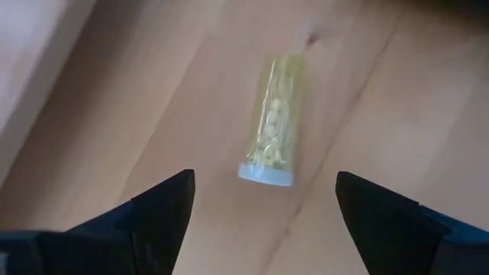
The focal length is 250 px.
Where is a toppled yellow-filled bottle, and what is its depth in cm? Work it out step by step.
Pixel: (267, 166)
Edge pixels: (265, 182), (285, 55)
Apparent span = sqrt((285 - 265)**2 + (182 - 55)**2) = 129 px
Real span ~ 7.1 cm
Depth = focal length * real span / apparent span = 250 * 7.1 / 129 = 13.8 cm
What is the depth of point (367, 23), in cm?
13.0
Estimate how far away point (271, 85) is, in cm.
13.8
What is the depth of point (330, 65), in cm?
13.3
